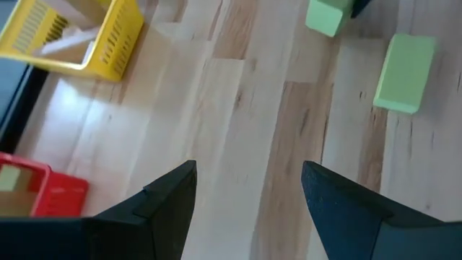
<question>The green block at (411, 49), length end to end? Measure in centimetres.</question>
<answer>It comes to about 6.2 cm.</answer>
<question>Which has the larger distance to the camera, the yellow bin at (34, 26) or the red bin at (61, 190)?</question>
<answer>The yellow bin lies farther out.</answer>
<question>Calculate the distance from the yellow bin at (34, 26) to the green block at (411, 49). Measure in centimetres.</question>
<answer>About 41.7 cm apart.</answer>
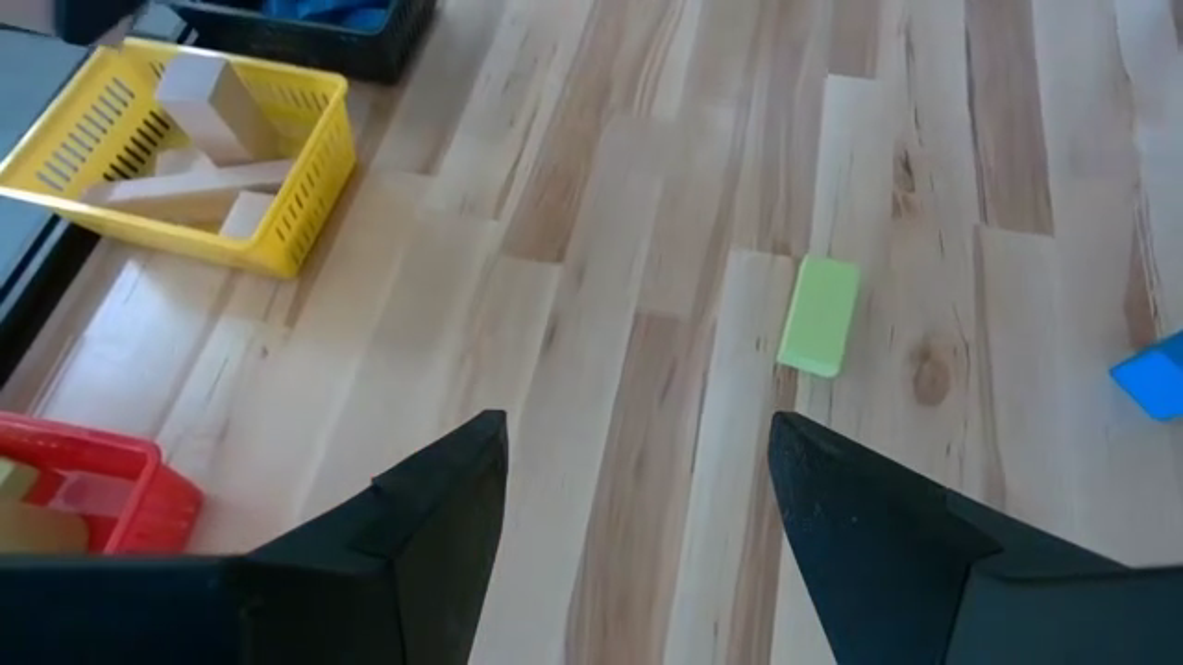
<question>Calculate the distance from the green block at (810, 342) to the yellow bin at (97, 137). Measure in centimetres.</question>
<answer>About 41.1 cm apart.</answer>
